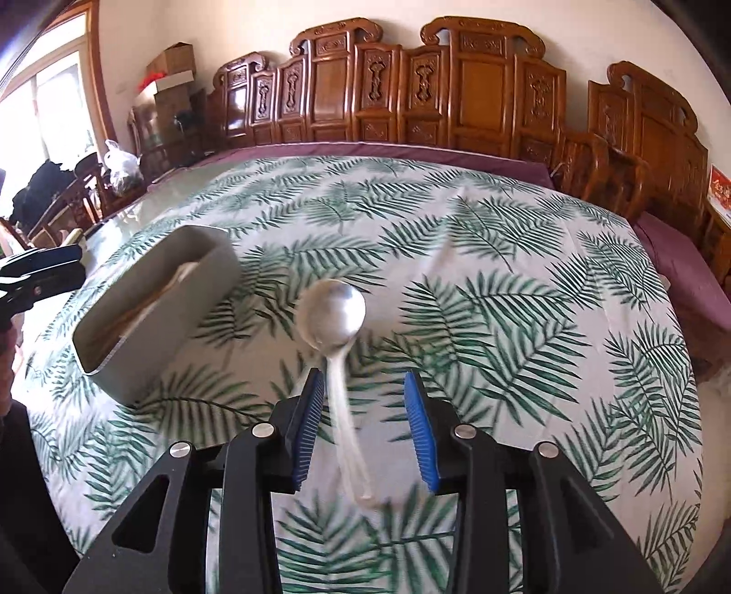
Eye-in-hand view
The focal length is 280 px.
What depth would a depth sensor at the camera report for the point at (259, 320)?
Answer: 245 millimeters
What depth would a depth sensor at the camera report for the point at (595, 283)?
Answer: 244 millimeters
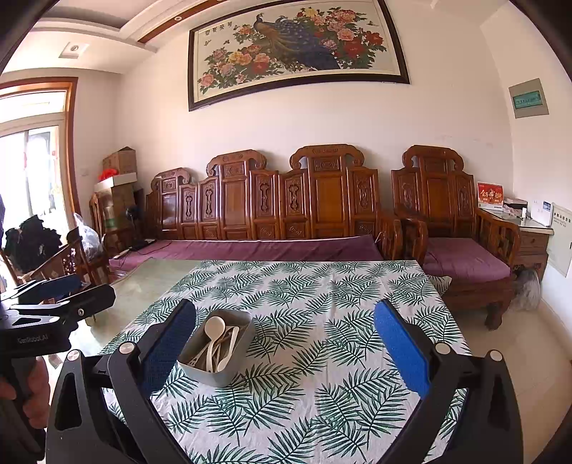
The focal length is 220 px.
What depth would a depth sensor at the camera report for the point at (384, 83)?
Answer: 1169 millimeters
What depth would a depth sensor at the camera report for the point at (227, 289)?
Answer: 746 millimeters
